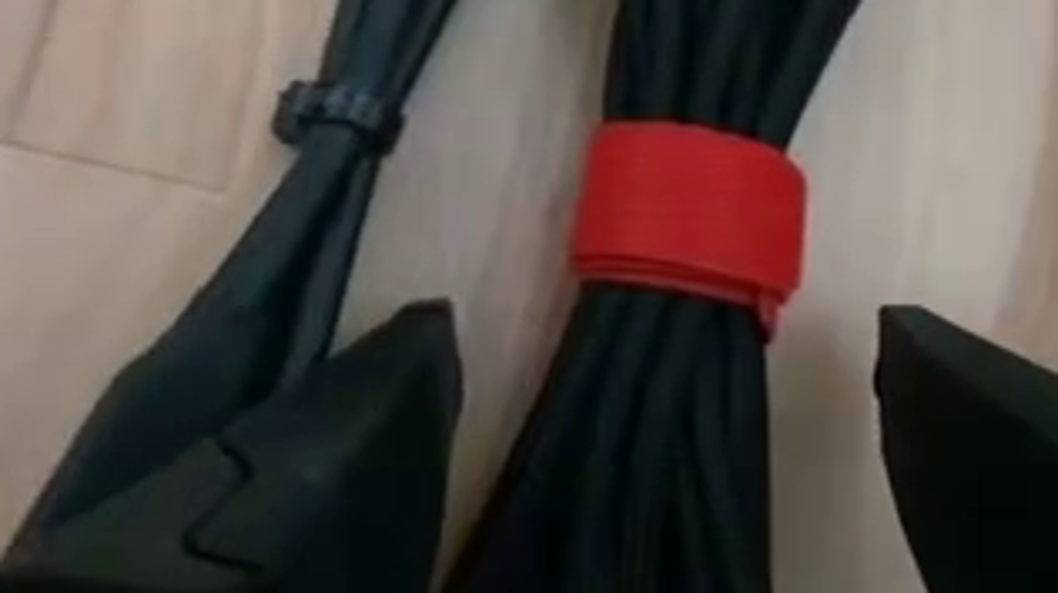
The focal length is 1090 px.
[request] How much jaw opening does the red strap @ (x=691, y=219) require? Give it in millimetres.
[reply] Maybe 14 millimetres.
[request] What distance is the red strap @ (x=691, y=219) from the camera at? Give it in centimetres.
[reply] The camera is 9.6 centimetres from the red strap @ (x=691, y=219).
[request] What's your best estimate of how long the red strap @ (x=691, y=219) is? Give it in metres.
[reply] 0.021 metres end to end.
